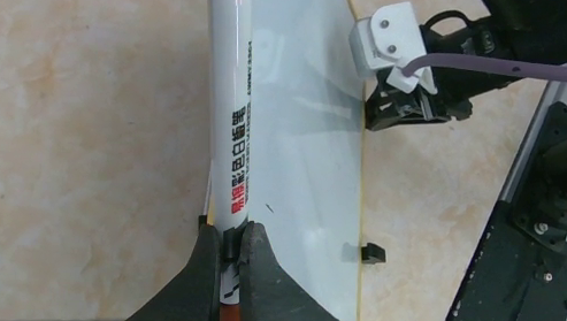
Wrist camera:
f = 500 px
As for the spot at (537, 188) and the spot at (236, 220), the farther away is the spot at (537, 188).
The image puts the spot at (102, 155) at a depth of 17 inches.
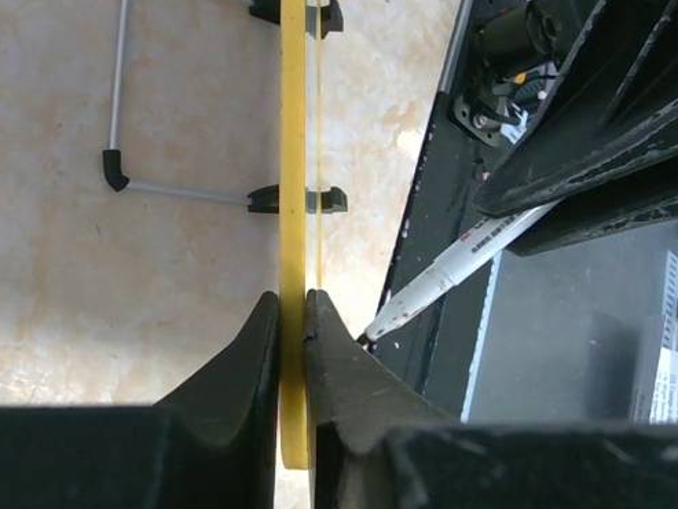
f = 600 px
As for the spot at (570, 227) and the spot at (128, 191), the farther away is the spot at (128, 191).
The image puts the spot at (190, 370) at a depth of 15 inches.
